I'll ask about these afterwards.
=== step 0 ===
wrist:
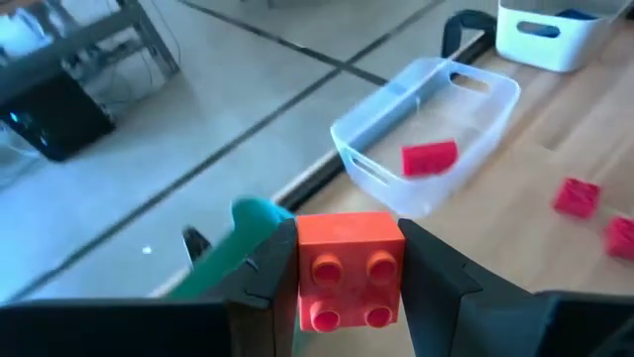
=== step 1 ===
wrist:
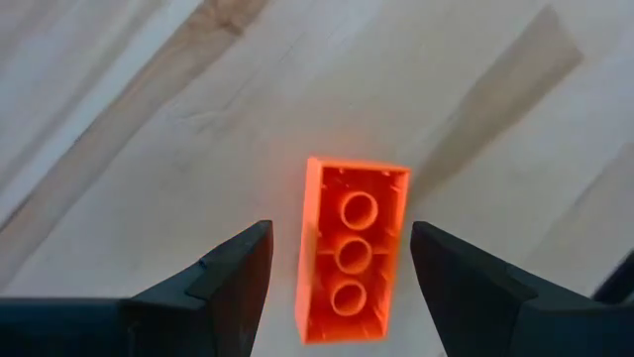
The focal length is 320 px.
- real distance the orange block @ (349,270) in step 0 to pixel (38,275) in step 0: 2099 mm
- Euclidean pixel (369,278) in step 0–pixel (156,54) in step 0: 3366 mm
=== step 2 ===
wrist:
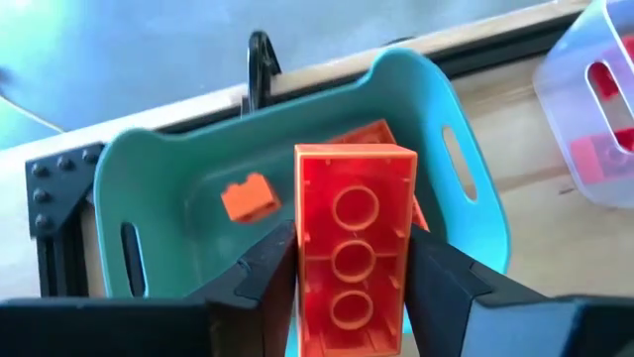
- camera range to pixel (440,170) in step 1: 143 mm
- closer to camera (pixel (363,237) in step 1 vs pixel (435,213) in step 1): pixel (363,237) in step 1
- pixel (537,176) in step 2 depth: 244 mm
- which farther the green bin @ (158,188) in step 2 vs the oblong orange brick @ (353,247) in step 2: the green bin
